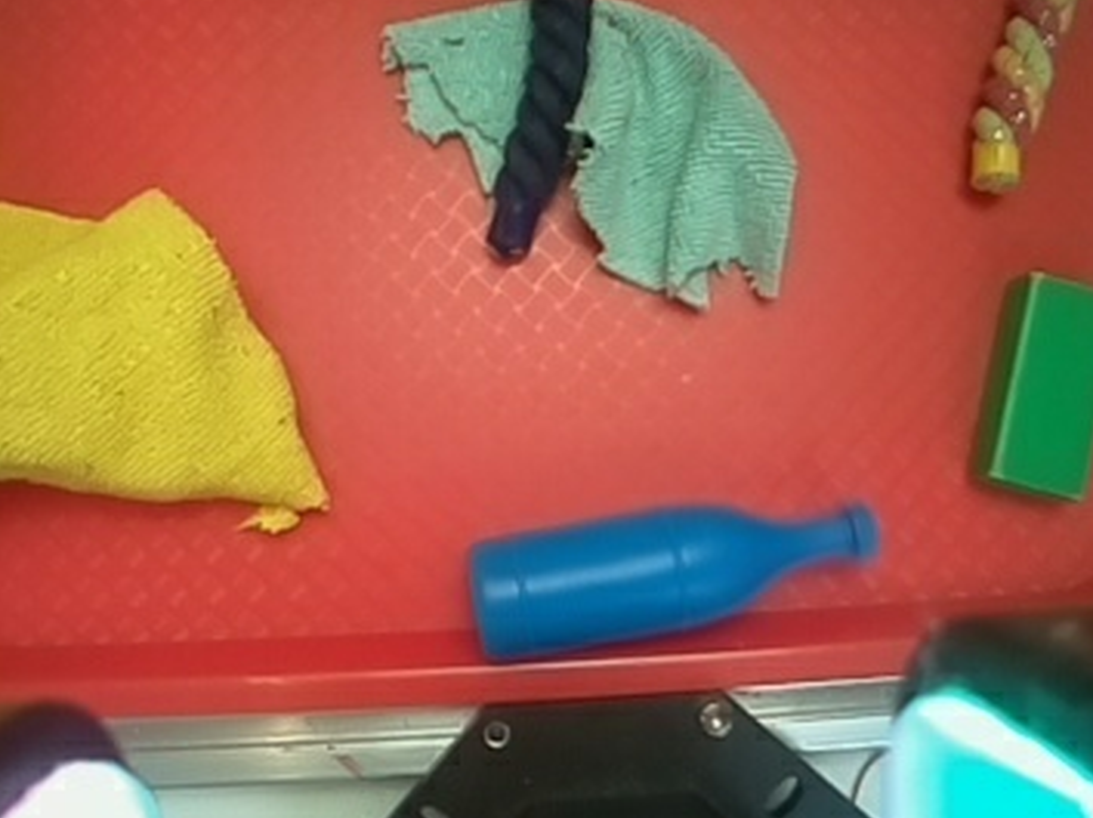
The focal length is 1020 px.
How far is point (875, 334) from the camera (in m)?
0.320
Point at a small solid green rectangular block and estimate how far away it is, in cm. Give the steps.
Location: (1051, 384)
Opposite edges: (1027, 496), (1070, 281)
Size in pixels = sqrt((1070 - 1027)**2 + (496 - 281)**2) = 219 px
True size ~ 6.8 cm
Distance from the camera = focal length * true size / size in pixels = 1020 * 6.8 / 219 = 31.7 cm
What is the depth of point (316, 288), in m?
0.318
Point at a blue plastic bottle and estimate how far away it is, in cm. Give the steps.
Location: (649, 572)
Opposite edges: (473, 606), (877, 536)
Size in pixels = sqrt((877 - 473)**2 + (606 - 536)**2) = 410 px
True size ~ 12.4 cm
Distance from the camera = focal length * true size / size in pixels = 1020 * 12.4 / 410 = 30.8 cm
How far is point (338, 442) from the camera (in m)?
0.315
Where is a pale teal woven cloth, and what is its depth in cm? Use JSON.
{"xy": [680, 131], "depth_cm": 31.8}
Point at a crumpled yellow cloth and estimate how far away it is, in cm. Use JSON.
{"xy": [63, 381], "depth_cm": 28.7}
